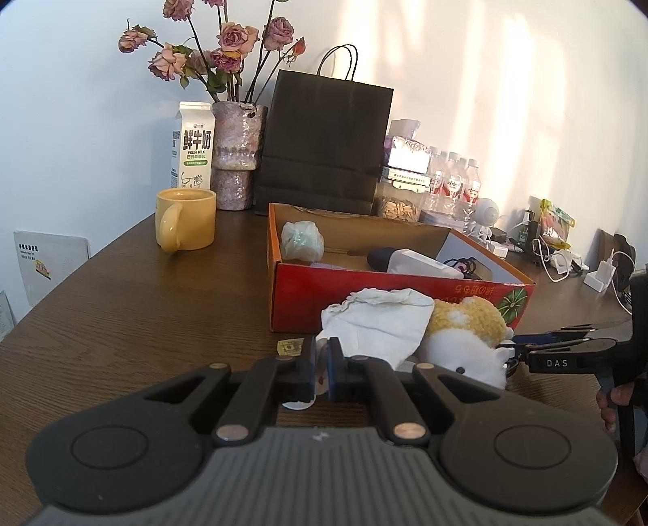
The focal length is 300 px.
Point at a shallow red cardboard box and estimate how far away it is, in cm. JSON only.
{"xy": [302, 291], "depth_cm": 26.2}
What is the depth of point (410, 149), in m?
0.596
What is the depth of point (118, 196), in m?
0.700
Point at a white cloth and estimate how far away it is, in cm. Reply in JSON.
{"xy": [379, 324], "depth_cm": 22.5}
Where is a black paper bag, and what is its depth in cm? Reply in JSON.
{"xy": [327, 126], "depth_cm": 59.0}
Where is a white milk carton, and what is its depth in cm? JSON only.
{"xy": [194, 128], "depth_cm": 51.0}
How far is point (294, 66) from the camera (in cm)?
61.5
